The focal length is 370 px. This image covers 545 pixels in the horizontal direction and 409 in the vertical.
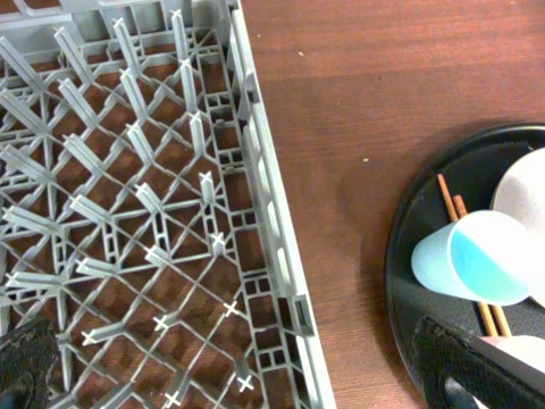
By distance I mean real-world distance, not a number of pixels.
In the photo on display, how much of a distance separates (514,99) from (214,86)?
1.178 feet

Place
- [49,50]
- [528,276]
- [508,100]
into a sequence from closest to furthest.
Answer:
1. [528,276]
2. [49,50]
3. [508,100]

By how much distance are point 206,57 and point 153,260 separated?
235 mm

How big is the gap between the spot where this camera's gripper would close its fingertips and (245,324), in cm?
26.9

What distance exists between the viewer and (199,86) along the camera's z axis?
1.330 ft

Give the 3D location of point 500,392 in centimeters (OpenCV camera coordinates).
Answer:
(4.1, 3.4, 7.0)

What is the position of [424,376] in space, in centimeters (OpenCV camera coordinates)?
(3.8, 4.4, 9.6)

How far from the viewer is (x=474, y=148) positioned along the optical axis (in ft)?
1.419

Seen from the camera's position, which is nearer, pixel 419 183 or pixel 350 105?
pixel 419 183

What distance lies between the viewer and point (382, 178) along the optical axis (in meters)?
0.420

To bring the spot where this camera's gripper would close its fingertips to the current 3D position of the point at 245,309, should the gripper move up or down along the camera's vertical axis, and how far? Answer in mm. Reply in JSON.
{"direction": "down", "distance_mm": 67}

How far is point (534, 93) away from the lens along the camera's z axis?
471 mm

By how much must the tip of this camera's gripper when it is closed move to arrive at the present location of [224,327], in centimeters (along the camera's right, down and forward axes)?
(-3.6, 8.4, 25.4)

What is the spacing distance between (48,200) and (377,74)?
15.55 inches

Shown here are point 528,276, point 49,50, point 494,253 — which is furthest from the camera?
point 49,50

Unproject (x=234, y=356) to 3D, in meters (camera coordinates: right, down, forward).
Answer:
(-0.036, 0.142, 0.342)

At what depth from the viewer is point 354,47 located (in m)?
0.458

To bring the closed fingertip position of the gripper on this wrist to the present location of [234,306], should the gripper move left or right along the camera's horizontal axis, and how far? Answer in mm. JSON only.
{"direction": "left", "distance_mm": 27}

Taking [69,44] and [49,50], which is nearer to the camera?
[69,44]

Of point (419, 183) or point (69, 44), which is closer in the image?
point (69, 44)

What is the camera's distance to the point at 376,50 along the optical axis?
46.1cm

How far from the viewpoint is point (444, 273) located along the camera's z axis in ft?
1.072

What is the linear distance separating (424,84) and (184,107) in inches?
11.22

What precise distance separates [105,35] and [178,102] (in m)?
0.118

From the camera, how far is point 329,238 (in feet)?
1.300

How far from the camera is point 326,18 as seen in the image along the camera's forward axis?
46.3cm
